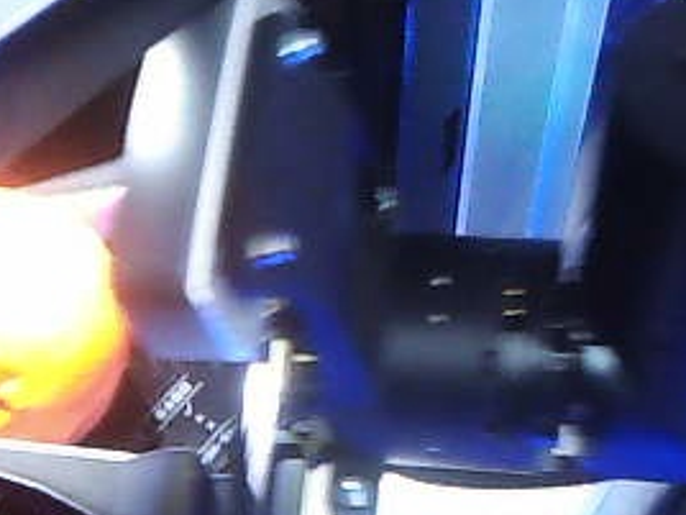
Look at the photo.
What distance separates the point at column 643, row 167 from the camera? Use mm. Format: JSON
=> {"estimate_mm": 220}
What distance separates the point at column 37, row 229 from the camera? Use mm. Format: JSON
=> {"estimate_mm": 297}
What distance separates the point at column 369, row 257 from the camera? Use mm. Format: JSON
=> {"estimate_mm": 257}
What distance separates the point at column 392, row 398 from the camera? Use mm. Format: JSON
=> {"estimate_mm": 268}
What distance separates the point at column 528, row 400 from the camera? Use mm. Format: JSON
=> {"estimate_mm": 265}
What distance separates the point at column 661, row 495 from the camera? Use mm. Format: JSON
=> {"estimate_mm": 683}
